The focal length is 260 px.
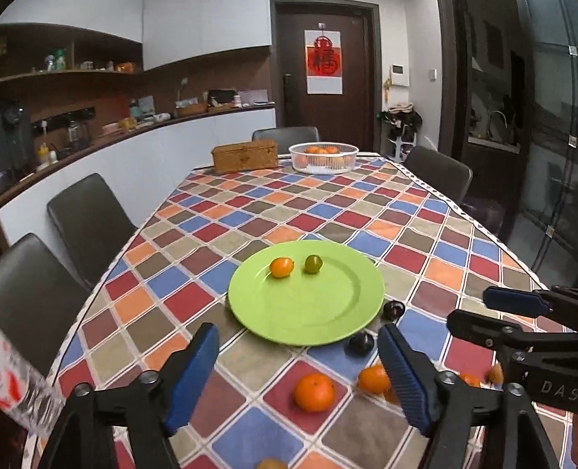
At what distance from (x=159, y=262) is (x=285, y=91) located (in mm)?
2141

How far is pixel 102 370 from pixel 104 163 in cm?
115.3

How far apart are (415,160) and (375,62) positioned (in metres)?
1.647

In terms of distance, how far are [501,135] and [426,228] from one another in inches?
109.86

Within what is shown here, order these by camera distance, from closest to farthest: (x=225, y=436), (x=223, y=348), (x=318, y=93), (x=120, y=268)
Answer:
(x=225, y=436), (x=223, y=348), (x=120, y=268), (x=318, y=93)

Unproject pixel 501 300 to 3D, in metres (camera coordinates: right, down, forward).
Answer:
(0.160, 0.046, 0.140)

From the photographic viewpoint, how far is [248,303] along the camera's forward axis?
326 mm

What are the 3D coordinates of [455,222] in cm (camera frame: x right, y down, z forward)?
(40.1, -3.9, 52.7)

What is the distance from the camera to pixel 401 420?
0.597 ft

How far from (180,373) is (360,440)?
0.642ft

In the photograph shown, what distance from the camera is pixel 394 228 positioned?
504 mm

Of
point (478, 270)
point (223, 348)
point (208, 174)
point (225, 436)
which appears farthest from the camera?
point (208, 174)

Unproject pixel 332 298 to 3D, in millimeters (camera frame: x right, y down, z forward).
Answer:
(59, 86, 340)

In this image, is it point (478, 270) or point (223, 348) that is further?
point (478, 270)

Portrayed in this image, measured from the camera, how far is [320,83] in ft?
6.771

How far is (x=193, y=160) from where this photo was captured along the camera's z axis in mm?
1886

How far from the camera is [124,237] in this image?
959 mm

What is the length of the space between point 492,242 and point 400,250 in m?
0.251

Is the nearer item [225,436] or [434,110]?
[225,436]

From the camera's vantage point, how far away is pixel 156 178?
1574mm

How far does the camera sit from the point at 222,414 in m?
0.204

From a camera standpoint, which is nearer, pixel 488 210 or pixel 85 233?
pixel 85 233

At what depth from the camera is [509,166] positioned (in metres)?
1.697
